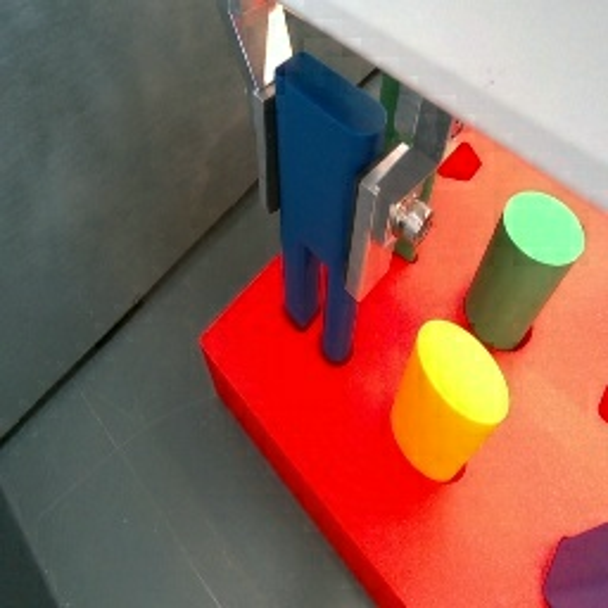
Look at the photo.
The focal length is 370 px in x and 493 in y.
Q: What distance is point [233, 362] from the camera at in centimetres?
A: Around 18.9 centimetres.
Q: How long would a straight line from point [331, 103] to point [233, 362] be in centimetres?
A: It comes to 11.0 centimetres.
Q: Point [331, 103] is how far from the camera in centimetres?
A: Roughly 11.4 centimetres from the viewpoint.
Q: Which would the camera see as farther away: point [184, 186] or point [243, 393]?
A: Point [184, 186] sits farther back.
